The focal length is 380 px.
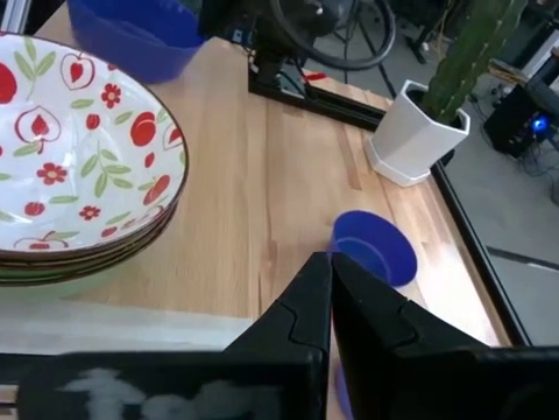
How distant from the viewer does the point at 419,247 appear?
574 mm

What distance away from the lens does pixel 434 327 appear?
0.063 m

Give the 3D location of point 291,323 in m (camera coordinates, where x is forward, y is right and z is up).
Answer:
(0.065, 0.002, -0.020)

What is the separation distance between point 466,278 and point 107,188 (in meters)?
0.534

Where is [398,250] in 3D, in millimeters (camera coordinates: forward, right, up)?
(504, 162, -54)

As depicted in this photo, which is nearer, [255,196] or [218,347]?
[218,347]

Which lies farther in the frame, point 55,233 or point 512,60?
point 512,60

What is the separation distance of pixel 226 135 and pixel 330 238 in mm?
235

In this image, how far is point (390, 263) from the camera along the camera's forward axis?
1.669 ft

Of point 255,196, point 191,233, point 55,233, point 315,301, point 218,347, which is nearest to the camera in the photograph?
point 315,301

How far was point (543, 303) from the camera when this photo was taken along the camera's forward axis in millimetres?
2120

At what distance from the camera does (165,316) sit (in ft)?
0.694

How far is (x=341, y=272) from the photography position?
9.0 cm

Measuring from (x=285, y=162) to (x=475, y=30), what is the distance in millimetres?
336

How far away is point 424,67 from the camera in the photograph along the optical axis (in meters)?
4.119

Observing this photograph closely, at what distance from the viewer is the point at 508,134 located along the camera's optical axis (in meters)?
3.402

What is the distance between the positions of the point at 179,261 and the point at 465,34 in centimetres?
53.5
